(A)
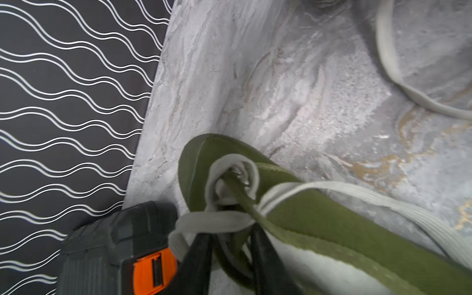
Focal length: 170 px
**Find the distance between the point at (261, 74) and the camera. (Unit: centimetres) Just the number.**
19.6

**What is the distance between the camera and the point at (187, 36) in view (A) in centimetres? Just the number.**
30.1

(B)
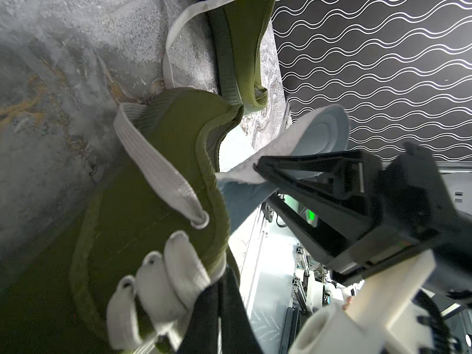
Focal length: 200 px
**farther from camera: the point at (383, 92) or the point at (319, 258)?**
point at (383, 92)

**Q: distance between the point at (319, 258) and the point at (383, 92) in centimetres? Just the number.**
57.8

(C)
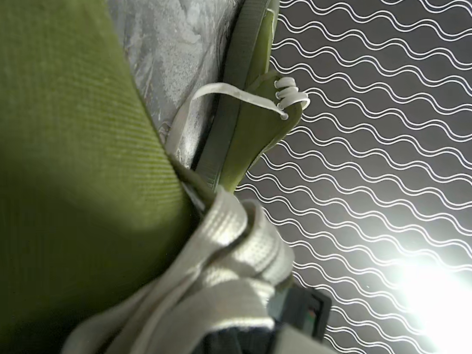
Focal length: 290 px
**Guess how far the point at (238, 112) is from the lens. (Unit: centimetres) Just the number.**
30.4

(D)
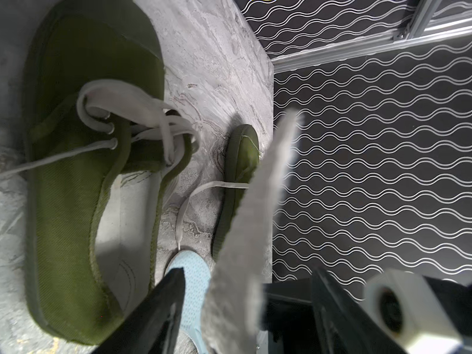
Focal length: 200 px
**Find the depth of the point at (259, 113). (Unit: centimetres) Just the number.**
55.0

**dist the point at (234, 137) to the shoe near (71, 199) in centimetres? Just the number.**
28.3

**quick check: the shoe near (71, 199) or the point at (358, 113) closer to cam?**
shoe near (71, 199)

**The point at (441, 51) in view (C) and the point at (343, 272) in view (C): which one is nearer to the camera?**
point at (441, 51) in view (C)

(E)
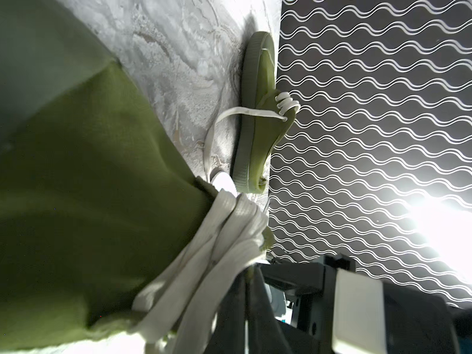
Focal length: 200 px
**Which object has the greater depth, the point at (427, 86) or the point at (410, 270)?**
point at (410, 270)

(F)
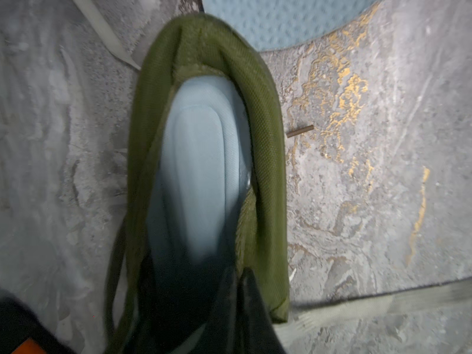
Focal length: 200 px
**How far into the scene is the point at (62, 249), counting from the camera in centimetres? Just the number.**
19.4

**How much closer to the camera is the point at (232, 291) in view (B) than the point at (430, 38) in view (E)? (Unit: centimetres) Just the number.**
37.6

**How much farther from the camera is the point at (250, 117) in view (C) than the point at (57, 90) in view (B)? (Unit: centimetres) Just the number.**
19.0

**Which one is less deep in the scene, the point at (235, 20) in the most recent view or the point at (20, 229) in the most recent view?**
point at (235, 20) in the most recent view

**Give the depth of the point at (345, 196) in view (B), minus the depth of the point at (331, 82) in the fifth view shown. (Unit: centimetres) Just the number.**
-40.4

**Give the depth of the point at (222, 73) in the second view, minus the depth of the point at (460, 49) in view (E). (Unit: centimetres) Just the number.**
-18.6

